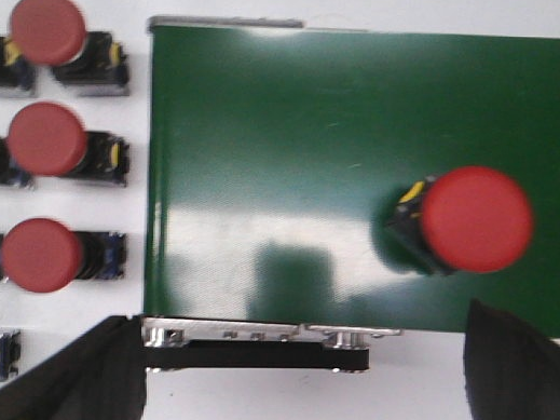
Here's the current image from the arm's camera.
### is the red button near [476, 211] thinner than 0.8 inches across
no

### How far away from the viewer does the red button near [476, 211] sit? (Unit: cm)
19.5 centimetres

